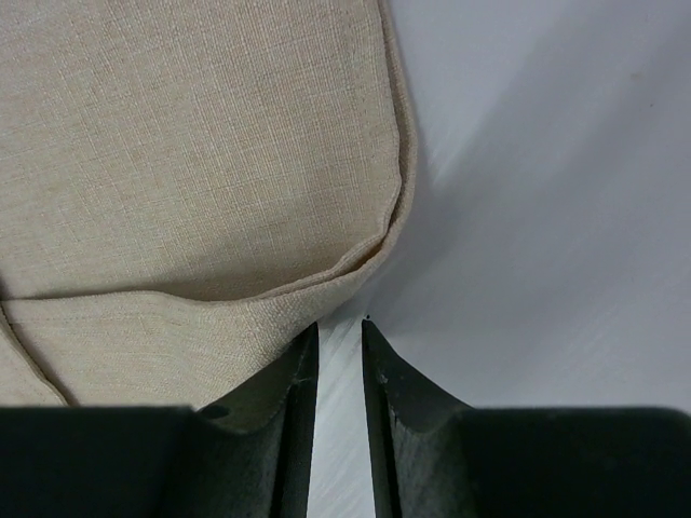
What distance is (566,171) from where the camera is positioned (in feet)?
0.38

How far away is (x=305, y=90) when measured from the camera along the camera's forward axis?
0.12 metres

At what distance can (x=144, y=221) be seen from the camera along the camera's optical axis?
0.15 metres

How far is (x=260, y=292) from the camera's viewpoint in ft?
0.49

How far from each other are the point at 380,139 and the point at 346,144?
0.034ft

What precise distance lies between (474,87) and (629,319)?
8.8 centimetres

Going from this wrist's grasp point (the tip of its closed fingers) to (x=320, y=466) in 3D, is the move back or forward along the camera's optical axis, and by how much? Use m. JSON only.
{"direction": "forward", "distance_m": 0.038}

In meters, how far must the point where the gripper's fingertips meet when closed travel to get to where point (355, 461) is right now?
0.07

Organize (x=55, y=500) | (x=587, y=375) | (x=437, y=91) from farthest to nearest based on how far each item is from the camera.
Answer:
(x=587, y=375) → (x=437, y=91) → (x=55, y=500)

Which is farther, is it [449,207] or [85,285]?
[85,285]

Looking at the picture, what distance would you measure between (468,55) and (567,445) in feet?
0.34

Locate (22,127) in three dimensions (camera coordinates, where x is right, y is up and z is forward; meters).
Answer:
(-0.109, 0.045, 0.142)

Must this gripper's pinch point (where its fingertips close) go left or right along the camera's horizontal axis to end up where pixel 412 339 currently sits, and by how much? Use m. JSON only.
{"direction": "right", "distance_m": 0.027}

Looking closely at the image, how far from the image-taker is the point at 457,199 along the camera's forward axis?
12.6 cm

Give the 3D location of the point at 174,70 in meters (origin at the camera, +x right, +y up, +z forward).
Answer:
(-0.050, 0.056, 0.125)

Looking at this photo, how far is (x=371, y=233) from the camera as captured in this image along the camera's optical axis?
0.13 m

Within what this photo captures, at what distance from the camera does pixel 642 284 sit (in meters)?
0.13

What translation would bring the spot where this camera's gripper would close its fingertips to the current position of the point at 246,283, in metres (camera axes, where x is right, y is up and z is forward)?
(-0.032, 0.012, 0.000)

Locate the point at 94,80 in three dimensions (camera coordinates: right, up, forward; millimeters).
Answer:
(-78, 56, 130)

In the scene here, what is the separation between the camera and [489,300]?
13.8 centimetres

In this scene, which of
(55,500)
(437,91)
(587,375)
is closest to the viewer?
(55,500)

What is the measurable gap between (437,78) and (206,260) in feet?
0.31

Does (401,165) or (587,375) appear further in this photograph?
(587,375)

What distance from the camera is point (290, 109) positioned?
123 mm

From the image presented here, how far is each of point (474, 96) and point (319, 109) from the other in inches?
1.70

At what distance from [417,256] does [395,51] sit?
0.06 metres

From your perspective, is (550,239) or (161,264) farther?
(161,264)
